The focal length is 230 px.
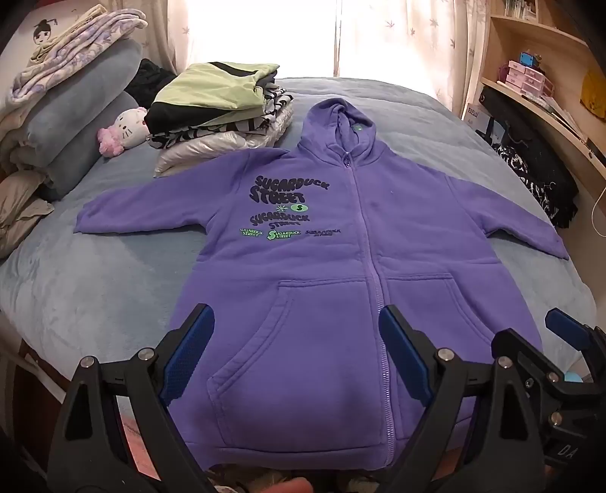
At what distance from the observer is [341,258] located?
1.106ft

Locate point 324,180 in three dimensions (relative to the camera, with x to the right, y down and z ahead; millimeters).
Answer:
(58, -128, 478)

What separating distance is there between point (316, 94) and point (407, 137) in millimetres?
607

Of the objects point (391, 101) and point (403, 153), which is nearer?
point (403, 153)

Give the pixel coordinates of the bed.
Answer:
(94, 288)

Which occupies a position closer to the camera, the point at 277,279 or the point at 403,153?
the point at 277,279

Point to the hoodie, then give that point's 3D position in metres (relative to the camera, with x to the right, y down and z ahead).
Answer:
[341, 266], at (0.064, 0.035, 0.326)

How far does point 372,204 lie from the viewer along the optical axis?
0.43 metres

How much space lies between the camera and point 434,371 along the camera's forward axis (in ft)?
0.22

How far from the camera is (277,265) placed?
0.33 metres

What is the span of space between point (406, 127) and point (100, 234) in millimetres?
1046

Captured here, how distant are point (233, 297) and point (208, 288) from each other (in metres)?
0.04

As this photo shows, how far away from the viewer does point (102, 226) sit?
1.366 ft

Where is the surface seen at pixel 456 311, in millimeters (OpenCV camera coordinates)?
(224, 99, 262)

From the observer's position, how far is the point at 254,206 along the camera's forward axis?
417 mm

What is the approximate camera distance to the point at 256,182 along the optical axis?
462 millimetres

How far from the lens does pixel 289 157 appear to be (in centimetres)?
53.0

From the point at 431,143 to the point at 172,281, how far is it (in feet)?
2.84
